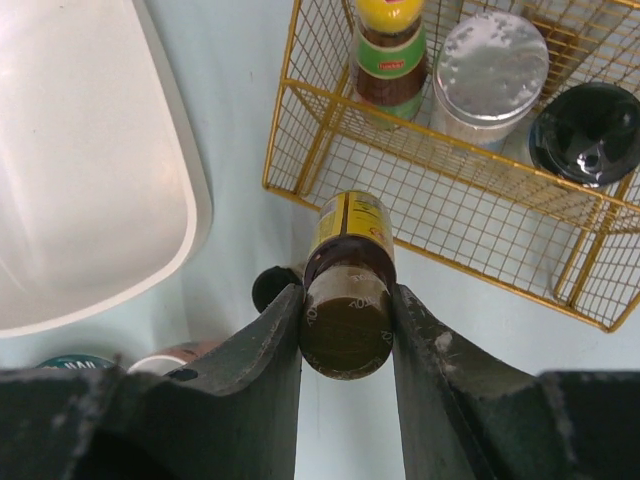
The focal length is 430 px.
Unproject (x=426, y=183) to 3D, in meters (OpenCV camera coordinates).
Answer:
(0.101, -0.053, 0.401)

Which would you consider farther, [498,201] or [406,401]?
[498,201]

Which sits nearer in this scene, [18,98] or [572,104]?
[572,104]

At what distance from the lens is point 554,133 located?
0.796ft

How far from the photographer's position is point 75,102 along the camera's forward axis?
48.5 cm

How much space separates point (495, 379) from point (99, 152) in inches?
19.89

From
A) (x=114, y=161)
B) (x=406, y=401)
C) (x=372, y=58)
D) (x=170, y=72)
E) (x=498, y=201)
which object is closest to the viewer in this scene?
(x=406, y=401)

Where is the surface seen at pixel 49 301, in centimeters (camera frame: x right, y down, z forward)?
(-28.5, 6.5, 47.2)

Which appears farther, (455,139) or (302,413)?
(302,413)

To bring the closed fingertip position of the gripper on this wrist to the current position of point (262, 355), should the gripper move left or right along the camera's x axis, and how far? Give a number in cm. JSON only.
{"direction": "left", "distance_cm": 2.1}

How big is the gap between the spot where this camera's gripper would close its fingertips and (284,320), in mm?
46

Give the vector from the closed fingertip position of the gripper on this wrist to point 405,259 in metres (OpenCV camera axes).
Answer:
(0.073, 0.001, 0.261)

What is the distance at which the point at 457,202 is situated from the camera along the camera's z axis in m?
0.396

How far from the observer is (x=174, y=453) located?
4.9 centimetres

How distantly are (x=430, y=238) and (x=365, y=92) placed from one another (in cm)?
17.5

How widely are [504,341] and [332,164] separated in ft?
0.772

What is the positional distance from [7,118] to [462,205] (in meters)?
0.507

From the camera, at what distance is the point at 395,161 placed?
40.7cm

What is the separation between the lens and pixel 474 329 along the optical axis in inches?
15.60

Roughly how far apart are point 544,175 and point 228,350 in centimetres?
22.3

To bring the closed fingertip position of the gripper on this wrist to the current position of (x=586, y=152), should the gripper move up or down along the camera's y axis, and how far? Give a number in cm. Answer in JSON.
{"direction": "up", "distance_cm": 6.8}

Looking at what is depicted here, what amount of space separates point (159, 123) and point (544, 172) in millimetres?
381

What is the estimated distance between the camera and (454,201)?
39.6 centimetres

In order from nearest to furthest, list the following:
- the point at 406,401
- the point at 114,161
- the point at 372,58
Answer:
the point at 406,401, the point at 372,58, the point at 114,161

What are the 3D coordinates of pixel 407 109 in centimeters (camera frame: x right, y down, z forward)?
(6.2, -9.1, 29.8)

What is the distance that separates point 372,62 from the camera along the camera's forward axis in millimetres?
237

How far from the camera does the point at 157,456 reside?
45mm
